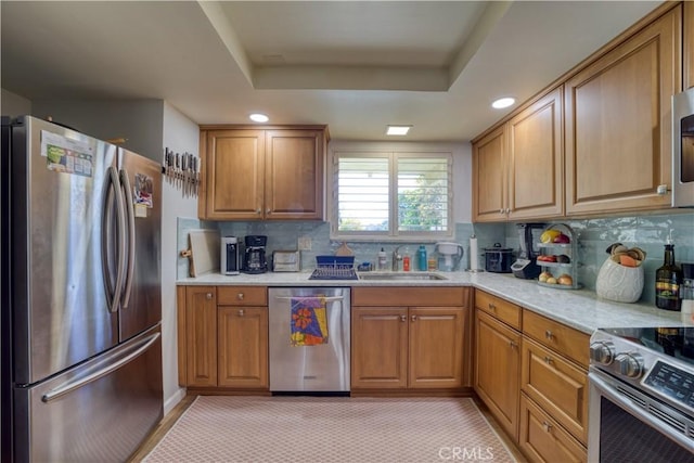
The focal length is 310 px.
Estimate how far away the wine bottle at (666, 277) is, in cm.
145.3
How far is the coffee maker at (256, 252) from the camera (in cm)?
271.7
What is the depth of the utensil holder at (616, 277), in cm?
159.0
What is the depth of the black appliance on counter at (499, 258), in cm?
277.5
